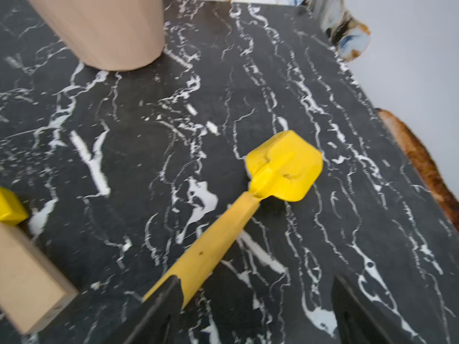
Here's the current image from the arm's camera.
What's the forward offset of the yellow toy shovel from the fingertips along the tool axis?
10.4 centimeters
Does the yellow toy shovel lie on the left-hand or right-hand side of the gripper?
Right
